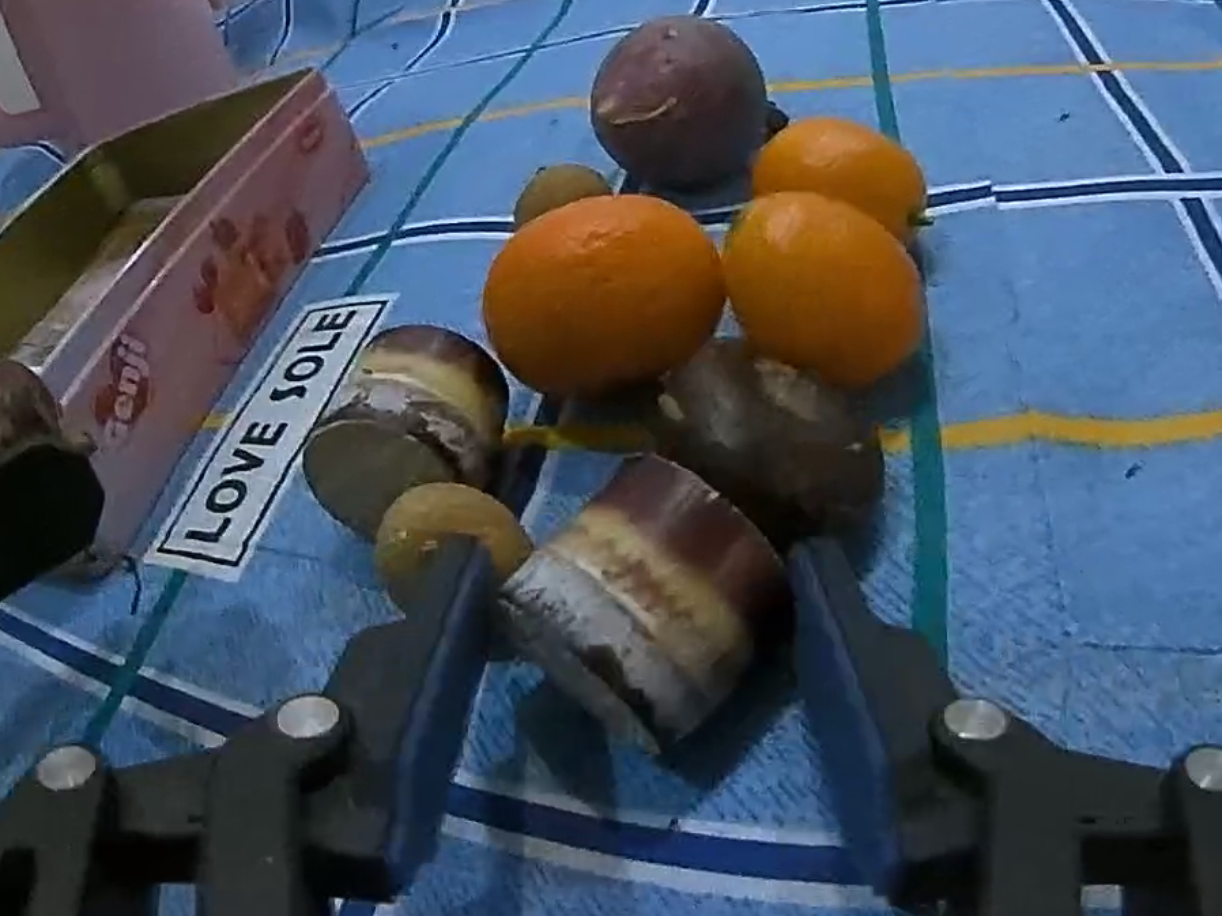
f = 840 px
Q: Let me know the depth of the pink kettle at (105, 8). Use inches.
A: 16.5 in.
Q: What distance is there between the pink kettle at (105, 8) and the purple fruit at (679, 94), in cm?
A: 42.8 cm.
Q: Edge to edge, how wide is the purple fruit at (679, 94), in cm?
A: 4.7 cm.
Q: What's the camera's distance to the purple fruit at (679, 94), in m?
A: 0.209 m.
